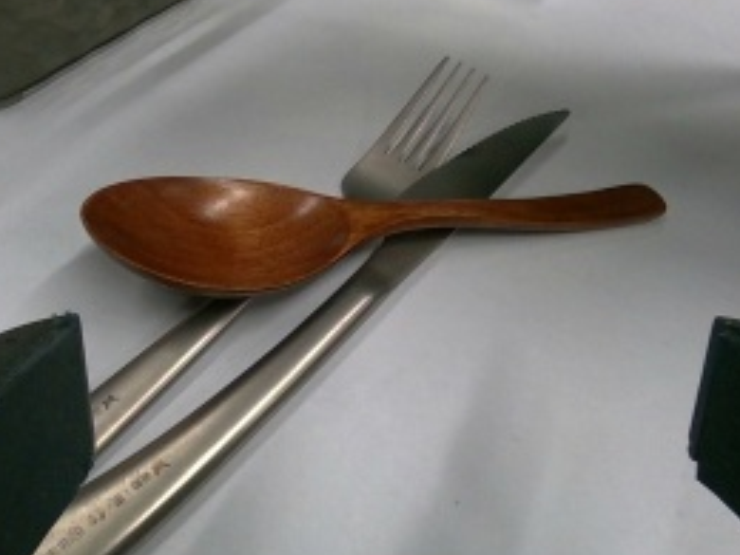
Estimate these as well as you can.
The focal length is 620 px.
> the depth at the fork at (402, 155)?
21.4 centimeters.
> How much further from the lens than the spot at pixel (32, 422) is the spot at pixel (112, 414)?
6.1 centimeters.
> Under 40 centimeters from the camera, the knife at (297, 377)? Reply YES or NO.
YES.
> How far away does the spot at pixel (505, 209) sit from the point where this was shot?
18.9 centimeters.
